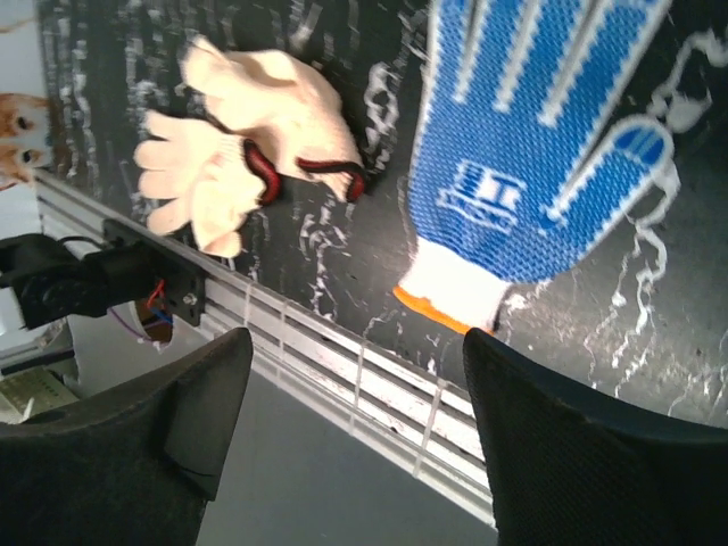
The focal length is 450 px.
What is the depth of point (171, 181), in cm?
45.8
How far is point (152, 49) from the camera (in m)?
0.435
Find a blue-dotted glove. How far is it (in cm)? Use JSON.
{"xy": [519, 188], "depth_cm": 25.8}
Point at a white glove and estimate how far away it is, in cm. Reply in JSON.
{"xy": [266, 96], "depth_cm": 32.4}
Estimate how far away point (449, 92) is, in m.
0.270
